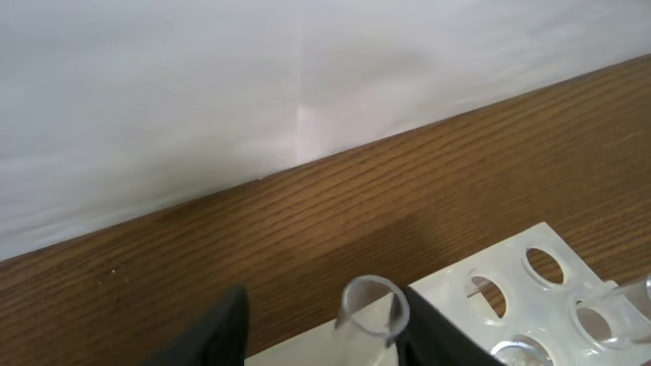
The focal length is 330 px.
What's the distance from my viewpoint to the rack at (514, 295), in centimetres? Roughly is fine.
12 cm
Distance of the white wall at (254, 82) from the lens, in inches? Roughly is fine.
8 in
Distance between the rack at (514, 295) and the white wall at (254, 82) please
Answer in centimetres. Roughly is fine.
17 cm
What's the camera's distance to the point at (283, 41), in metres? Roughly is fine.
0.19 m
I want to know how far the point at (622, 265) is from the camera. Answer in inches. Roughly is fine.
9 in
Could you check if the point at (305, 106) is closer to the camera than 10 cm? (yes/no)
no
